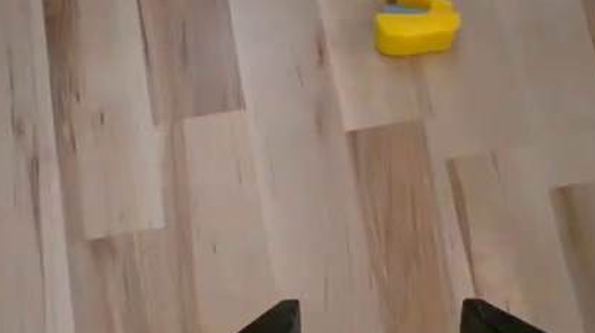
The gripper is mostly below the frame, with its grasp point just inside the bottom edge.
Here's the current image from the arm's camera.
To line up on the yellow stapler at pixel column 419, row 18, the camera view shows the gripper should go up.
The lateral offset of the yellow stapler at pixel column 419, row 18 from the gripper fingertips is 2 centimeters to the right.
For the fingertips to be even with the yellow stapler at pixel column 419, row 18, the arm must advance 14 centimeters.
